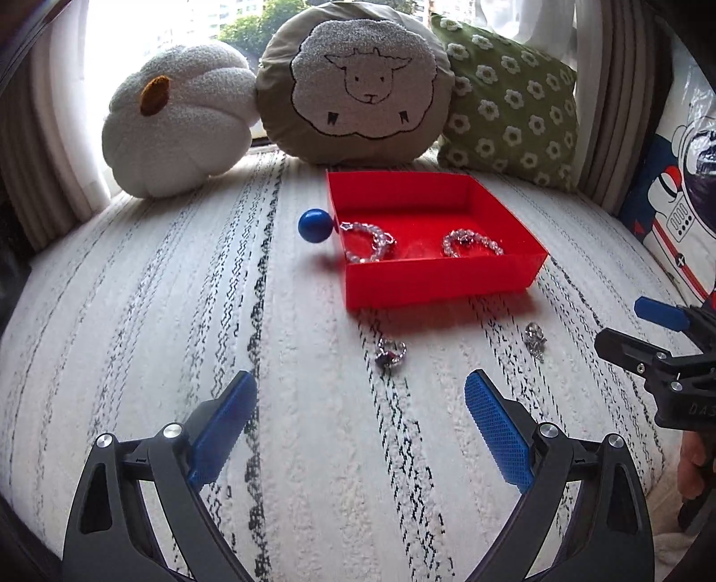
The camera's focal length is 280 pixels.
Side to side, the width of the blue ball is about 0.034 metres.
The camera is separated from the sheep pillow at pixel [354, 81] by 0.340 metres.
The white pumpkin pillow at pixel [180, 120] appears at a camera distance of 0.304 metres.
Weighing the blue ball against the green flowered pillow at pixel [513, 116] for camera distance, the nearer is the blue ball.
